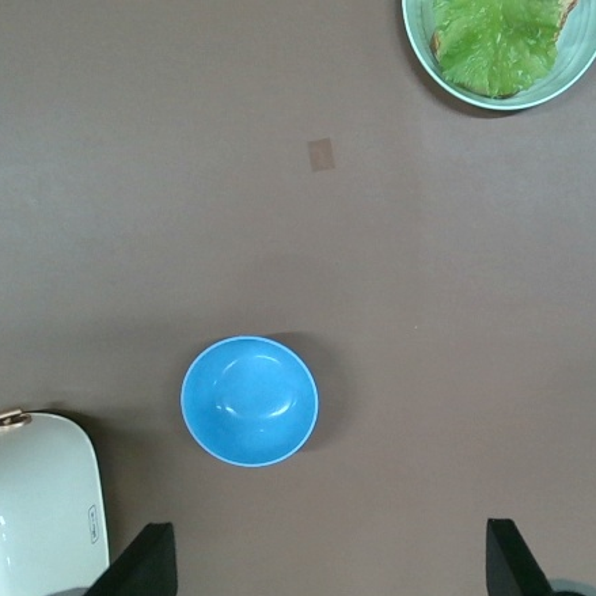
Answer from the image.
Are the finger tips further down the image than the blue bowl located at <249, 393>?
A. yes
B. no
A. yes
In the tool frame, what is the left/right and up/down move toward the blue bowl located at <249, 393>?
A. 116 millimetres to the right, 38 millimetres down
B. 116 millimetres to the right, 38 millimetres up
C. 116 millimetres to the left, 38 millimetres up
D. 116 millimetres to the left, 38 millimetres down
D. 116 millimetres to the left, 38 millimetres down
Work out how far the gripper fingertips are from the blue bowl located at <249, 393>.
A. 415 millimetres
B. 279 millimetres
A. 415 millimetres
